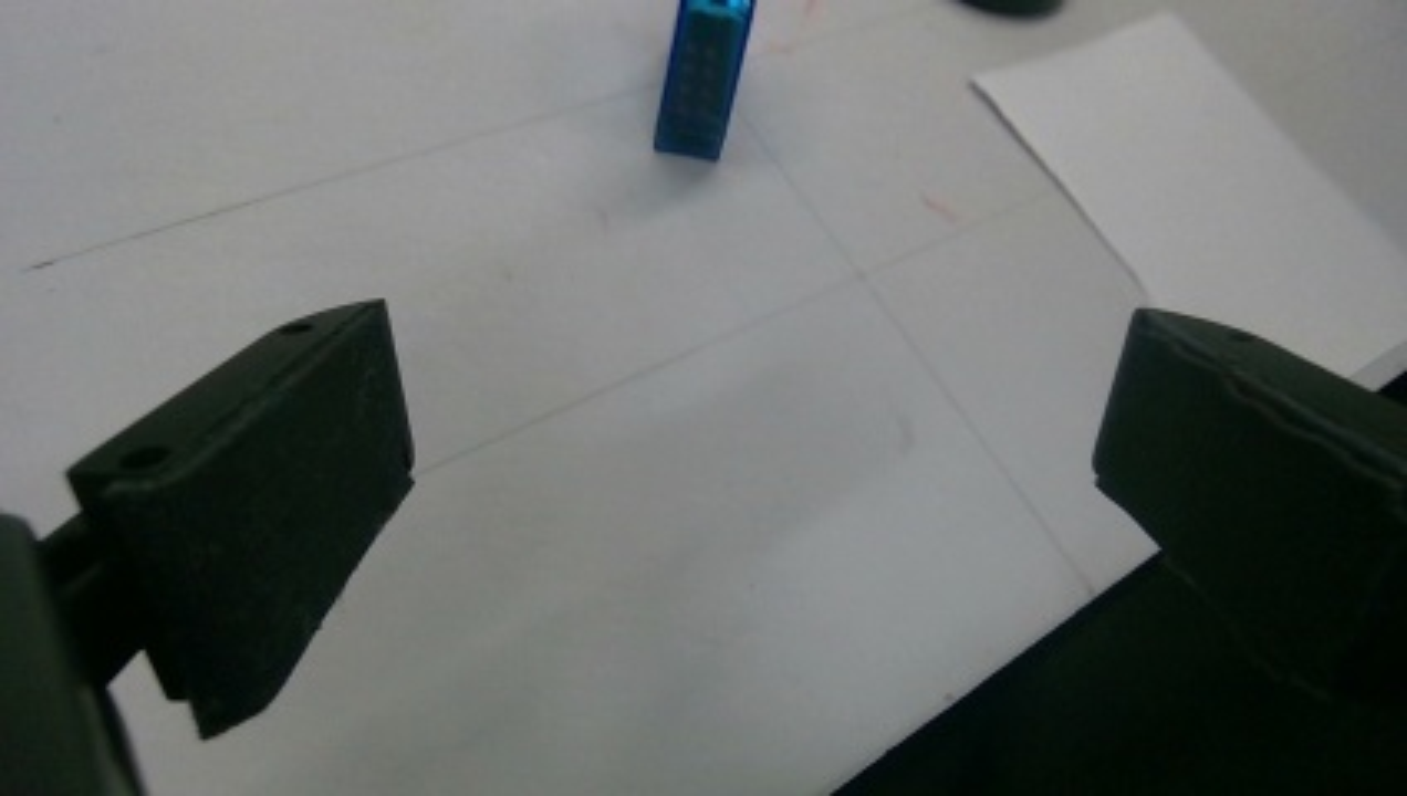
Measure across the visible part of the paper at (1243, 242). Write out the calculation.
Physical size ≈ 15.7 cm
Edges: (1061, 54), (1380, 383)
Size in the image = √((1380 − 1061)² + (383 − 54)²) = 458 px
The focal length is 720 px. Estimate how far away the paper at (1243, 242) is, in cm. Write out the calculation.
Distance = focal length × physical size / size in the image = 720 × 15.7 / 458 = 24.7 cm
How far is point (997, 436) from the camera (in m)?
0.20
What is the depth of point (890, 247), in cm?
22.2
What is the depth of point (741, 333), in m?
0.20
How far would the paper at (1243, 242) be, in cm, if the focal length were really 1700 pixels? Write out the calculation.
Distance = focal length × physical size / size in the image = 1700 × 15.7 / 458 = 58.3 cm
